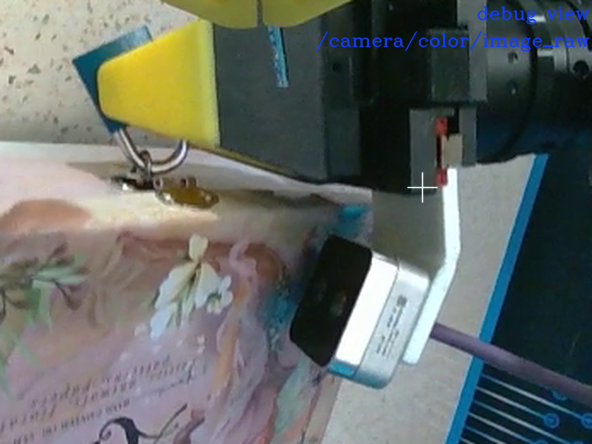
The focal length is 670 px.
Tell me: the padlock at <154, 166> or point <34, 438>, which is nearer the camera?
point <34, 438>
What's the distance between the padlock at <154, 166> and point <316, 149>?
2.0 inches
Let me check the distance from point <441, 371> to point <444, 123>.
22.4 inches
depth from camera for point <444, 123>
7.4 inches
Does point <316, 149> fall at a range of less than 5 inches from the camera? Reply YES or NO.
NO
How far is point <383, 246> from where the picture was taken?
8.7 inches
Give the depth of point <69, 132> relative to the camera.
10.2 inches
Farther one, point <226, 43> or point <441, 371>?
point <441, 371>
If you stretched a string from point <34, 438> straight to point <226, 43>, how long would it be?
4.5 inches
